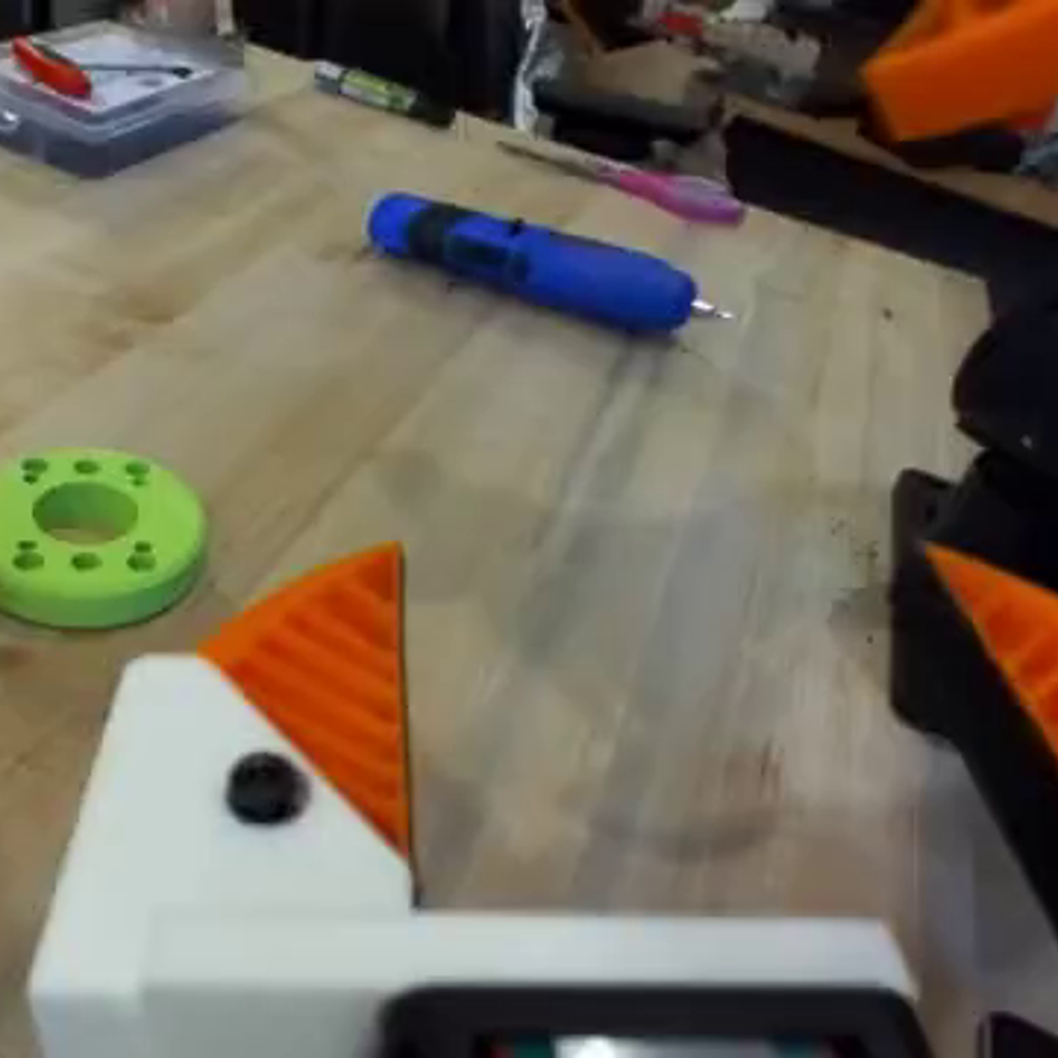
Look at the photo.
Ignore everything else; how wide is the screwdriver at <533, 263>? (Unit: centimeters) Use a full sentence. To fit around the screwdriver at <533, 263>, the fingers should spread 4.7 centimeters.
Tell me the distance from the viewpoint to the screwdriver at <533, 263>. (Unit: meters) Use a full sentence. The camera sees the screwdriver at <533, 263> at a depth of 0.644 meters.
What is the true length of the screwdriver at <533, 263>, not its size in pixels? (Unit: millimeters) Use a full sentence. The true length of the screwdriver at <533, 263>, not its pixel size, is 248 millimeters.
